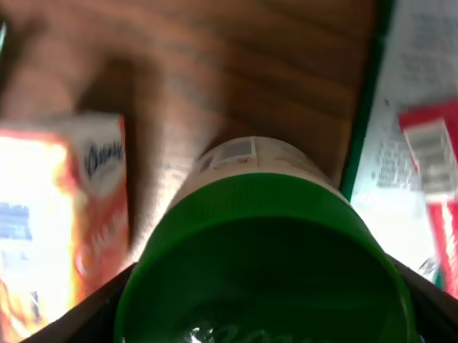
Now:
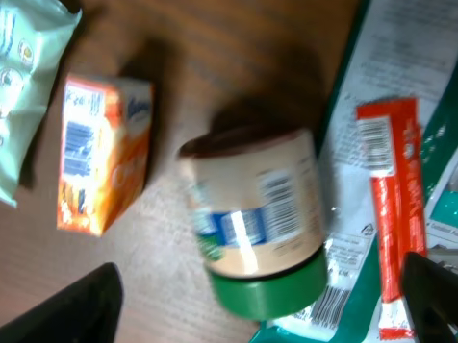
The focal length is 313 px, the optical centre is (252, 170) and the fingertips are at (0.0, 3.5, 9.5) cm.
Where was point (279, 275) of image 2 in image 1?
out of view
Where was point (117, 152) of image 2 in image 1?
[79, 227]
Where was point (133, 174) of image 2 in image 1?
[110, 244]
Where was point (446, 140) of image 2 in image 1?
out of view
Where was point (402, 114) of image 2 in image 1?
out of view
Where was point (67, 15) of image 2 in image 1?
out of view
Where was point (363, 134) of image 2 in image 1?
[412, 149]
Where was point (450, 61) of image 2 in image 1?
out of view
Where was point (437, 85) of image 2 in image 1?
out of view
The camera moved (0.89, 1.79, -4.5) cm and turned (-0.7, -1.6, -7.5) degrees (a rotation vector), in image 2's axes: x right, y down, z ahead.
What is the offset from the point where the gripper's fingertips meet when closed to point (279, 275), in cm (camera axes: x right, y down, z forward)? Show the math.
Match in image 1: out of view, so can't triangulate
Estimated depth ≈ 13.9 cm
Right of the camera = (x - centre x) · depth / focal length = (279 - 252) · 13.9 / 313 = 1.2 cm
Down from the camera = (y - centre y) · depth / focal length = (275 - 170) · 13.9 / 313 = 4.7 cm
Offset = (right, down, depth) - fingertips = (1.2, 4.7, 13.9) - (0.0, 3.5, 9.5) = (1.2, 1.2, 4.4) cm
Would the fingertips close on that exact spot? no
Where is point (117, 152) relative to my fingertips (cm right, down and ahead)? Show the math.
Match in image 1: (79, 227)
Lens distortion: small
Corrected for the turn = (79, 227) rotated by (0.7, 1.6, 7.5) degrees = (85, 200)
Parallax in y = 200 - 152 = 48 px
Pixels from centre = 200 - 170 = 30 px
Depth = (focal length · move down - pixels from centre · move ahead) / parallax = (313 · 1.79 - 30 · (-4.5)) / 48 = (560.27 - (-135)) / 48 = 695.27 / 48 = 14.5 cm
Right of the camera = (x - centre x) · depth / focal length = (117 - 252) · 14.5 / 313 = -6.3 cm
Down from the camera = (y - centre y) · depth / focal length = (152 - 170) · 14.5 / 313 = -0.8 cm
Offset = (right, down, depth) - fingertips = (-6.3, -0.8, 14.5) - (0.0, 3.5, 9.5) = (-6.3, -4.3, 5.0) cm
Would the fingertips close on that exact spot? no
